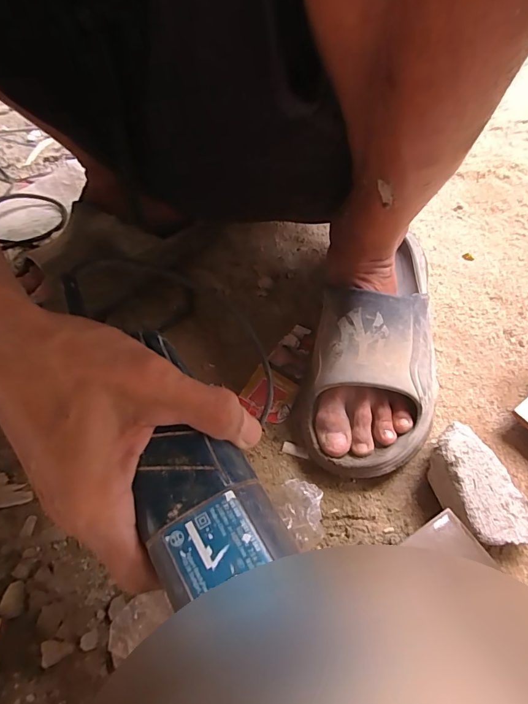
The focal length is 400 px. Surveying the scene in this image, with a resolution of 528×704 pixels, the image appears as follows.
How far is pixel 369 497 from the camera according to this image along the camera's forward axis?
34.5 cm

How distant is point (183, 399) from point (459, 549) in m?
0.21

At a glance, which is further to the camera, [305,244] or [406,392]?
[305,244]

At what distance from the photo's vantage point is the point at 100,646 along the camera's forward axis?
0.947 ft

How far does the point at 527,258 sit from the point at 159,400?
0.54m

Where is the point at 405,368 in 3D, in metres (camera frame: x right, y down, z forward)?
(0.127, 0.016, 0.356)

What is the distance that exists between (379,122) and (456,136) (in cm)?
3.8

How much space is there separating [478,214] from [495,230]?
3.9 centimetres

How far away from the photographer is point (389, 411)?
356 millimetres

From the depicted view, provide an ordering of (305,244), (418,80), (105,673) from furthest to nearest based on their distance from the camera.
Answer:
(305,244)
(105,673)
(418,80)

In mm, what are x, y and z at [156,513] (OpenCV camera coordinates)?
(-48, 73, 177)

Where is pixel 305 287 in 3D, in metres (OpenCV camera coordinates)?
(0.052, -0.079, 0.509)

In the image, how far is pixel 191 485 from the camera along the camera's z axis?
180mm

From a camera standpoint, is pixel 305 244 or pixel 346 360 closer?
pixel 346 360

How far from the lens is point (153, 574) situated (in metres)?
0.18

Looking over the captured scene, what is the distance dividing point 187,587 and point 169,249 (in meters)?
0.42

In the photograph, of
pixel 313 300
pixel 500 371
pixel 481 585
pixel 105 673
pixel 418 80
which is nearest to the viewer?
pixel 418 80

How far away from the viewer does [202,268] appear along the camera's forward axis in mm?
525

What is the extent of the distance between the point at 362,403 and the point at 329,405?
0.03 meters

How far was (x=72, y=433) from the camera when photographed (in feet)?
0.56

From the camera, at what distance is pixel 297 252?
0.54 m

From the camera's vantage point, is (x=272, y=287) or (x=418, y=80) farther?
(x=272, y=287)

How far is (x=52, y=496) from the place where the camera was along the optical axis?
0.17 metres
